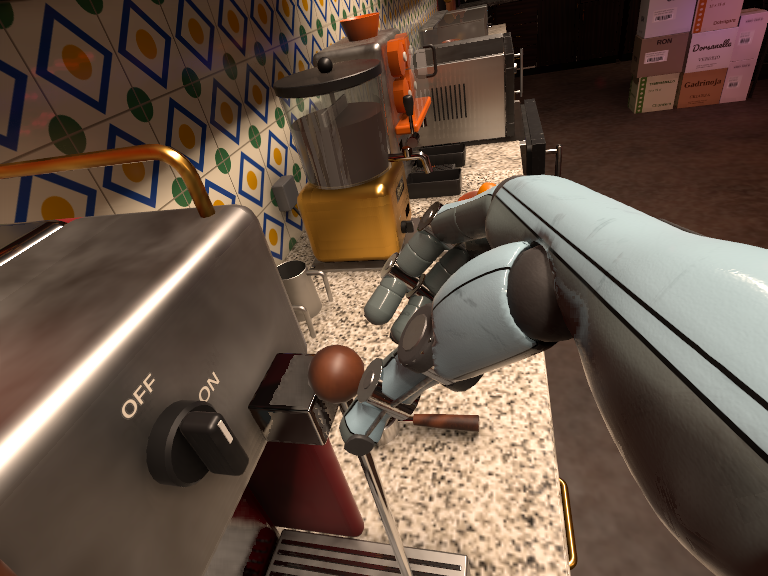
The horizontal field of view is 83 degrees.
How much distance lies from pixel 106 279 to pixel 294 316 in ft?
0.366

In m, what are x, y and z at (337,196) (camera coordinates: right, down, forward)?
(-0.100, -0.196, 0.927)

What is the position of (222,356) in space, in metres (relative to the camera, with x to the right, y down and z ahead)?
(-0.076, 0.032, 0.204)

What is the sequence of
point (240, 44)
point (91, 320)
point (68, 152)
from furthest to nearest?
1. point (240, 44)
2. point (68, 152)
3. point (91, 320)

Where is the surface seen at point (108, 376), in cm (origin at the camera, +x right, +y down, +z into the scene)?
(-9.3, 3.0, 14.6)

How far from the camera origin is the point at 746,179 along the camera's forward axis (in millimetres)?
2761

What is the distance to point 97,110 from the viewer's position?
61.6cm

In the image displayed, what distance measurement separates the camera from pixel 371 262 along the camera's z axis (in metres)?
1.026

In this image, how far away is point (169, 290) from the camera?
177mm

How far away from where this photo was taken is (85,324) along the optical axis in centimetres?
16.0

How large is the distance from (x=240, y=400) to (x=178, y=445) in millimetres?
58

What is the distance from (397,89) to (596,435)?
1.339m

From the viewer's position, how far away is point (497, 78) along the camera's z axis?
148.1cm

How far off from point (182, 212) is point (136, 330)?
3.81 inches

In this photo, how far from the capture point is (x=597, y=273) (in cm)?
8.2

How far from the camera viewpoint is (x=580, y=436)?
155.3cm

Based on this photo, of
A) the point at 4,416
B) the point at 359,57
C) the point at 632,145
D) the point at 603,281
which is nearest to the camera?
the point at 603,281

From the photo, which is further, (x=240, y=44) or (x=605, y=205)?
(x=240, y=44)

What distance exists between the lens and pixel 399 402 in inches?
6.14

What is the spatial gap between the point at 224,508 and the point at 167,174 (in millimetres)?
683

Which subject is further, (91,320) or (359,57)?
(359,57)

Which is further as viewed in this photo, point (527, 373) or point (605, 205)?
point (527, 373)

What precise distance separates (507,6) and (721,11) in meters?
2.693
